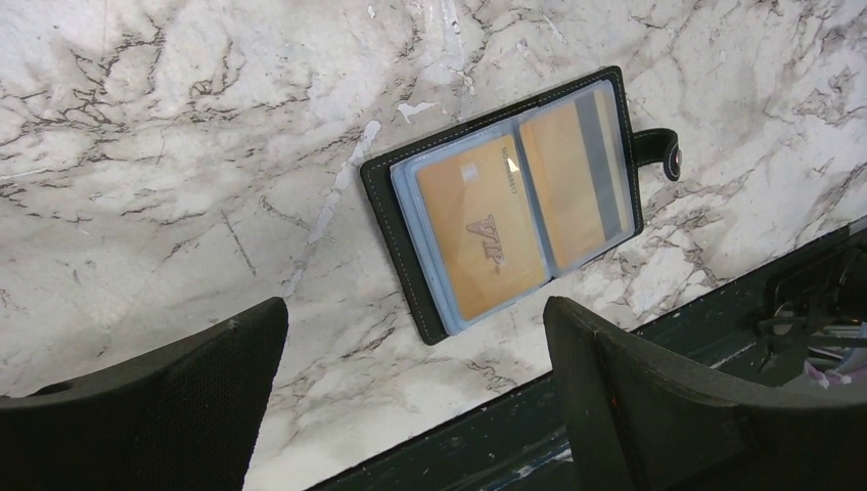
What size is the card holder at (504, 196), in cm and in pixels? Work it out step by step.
Real span ≈ 16.0 cm
Edge pixels: (392, 255), (677, 142)
Span in the image = √((677 − 392)² + (255 − 142)²) = 307 px
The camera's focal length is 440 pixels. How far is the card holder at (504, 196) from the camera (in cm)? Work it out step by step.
Distance from the camera = focal length × real span ÷ span in the image = 440 × 16.0 ÷ 307 = 22.9 cm
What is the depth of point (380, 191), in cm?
20.3
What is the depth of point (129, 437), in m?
0.07
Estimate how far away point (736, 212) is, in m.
0.32
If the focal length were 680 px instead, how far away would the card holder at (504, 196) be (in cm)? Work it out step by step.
Distance from the camera = focal length × real span ÷ span in the image = 680 × 16.0 ÷ 307 = 35.4 cm
